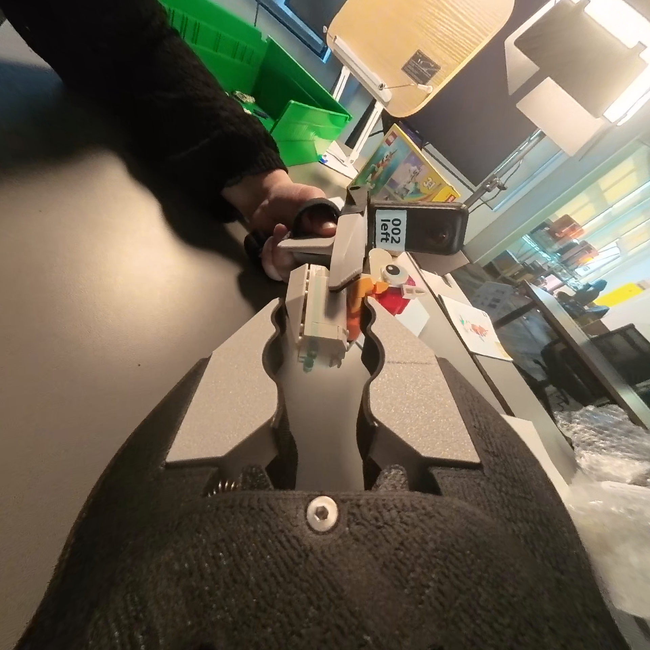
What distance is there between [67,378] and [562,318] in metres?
2.675

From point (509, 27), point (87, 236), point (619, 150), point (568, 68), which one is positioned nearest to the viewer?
point (87, 236)

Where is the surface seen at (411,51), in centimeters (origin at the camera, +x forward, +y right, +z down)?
(51.7, 16.3, -51.8)

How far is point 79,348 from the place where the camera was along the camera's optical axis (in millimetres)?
151

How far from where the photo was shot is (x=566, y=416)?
0.458 metres

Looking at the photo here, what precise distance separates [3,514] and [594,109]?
0.713m

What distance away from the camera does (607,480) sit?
38.4 cm

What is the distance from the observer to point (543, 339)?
4604 mm

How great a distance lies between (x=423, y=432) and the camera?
0.069 m

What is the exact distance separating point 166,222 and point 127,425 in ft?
0.581

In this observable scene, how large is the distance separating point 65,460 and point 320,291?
140 millimetres

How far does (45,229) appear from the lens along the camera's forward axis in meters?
0.177

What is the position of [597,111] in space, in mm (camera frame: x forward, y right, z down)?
(399, 398, -313)

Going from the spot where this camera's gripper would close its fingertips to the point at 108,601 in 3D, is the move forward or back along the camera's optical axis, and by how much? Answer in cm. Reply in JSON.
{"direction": "back", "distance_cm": 11.3}

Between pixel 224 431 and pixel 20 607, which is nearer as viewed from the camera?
pixel 224 431

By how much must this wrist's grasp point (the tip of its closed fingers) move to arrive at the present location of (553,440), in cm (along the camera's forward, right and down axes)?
(29.8, 37.8, 20.5)

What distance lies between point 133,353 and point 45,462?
6.3 cm

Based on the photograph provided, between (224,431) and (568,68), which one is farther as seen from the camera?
(568,68)

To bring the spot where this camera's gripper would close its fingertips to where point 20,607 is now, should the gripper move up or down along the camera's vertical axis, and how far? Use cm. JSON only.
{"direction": "down", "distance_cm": 11.3}

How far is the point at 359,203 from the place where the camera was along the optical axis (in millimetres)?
181

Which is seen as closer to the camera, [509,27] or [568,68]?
[568,68]

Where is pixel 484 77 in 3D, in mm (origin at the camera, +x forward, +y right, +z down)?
(1543, 903, -1403)

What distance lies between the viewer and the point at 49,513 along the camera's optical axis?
112 mm

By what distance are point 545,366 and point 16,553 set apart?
3135 millimetres

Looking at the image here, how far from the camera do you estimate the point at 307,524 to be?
0.049 m

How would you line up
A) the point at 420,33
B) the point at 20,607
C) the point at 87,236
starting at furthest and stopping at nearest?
the point at 420,33 > the point at 87,236 > the point at 20,607

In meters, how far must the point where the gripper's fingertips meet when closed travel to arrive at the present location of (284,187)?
0.150
